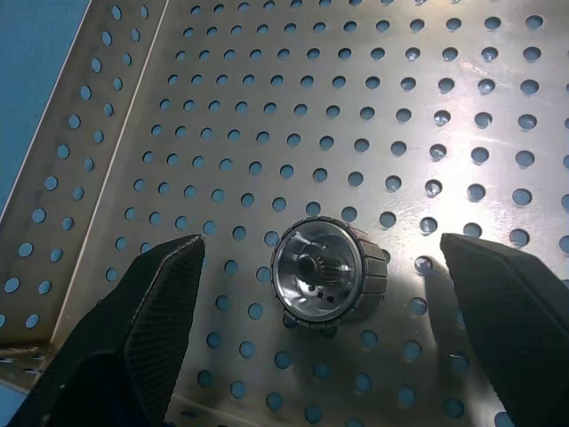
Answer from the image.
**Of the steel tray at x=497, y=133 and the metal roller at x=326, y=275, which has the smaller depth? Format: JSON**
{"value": "metal roller"}

